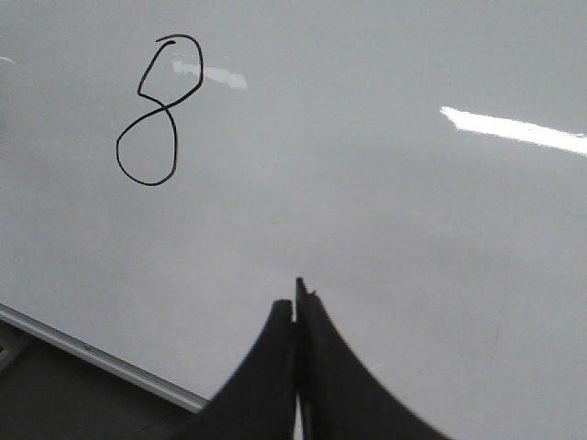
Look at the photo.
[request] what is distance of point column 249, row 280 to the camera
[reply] Maybe 15.3 in.
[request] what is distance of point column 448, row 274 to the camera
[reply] Maybe 12.8 in.
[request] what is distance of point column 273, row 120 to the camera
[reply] Maybe 14.3 in.
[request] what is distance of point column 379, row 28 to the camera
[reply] Maybe 12.7 in.
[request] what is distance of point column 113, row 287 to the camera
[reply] Maybe 17.7 in.
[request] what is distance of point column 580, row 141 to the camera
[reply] Maybe 11.3 in.
